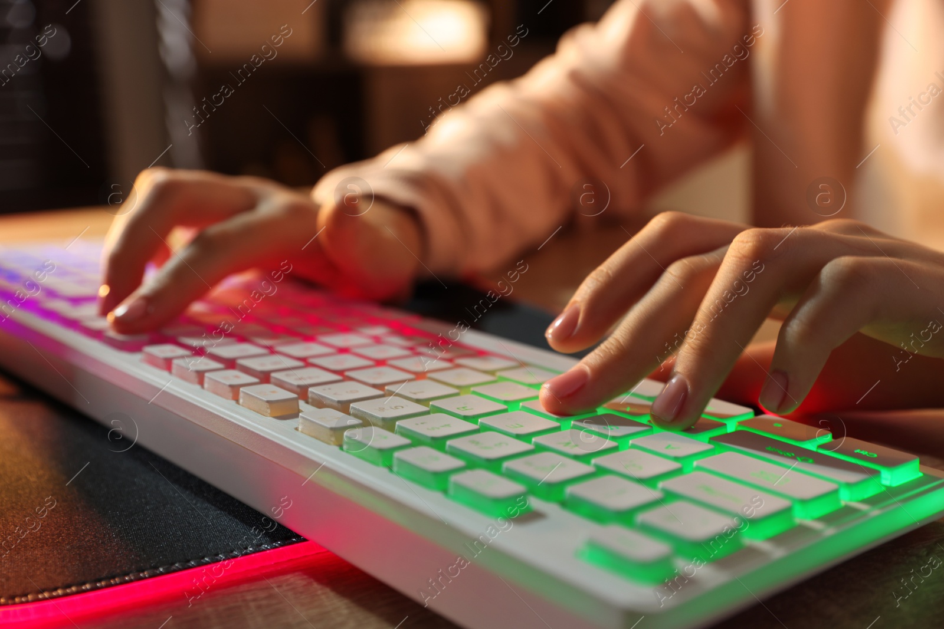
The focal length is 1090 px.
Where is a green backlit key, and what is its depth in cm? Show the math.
Location: (776, 482)
Opposite edges: (695, 461), (840, 504)
Size in pixels = √((840 − 695)² + (504 − 461)²) = 151 px
Real size ≈ 3.0 cm
Depth = focal length × real size ÷ size in pixels = 1090 × 3.0 ÷ 151 = 21.7 cm
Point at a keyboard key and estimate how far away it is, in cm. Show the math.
Location: (805, 462)
Opposite edges: (713, 438), (881, 488)
Size in pixels = √((881 − 713)² + (488 − 438)²) = 175 px
Real size ≈ 3.7 cm
Depth = focal length × real size ÷ size in pixels = 1090 × 3.7 ÷ 175 = 23.0 cm
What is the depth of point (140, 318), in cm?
32.4
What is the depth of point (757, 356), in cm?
28.7
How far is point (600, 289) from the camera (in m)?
0.28
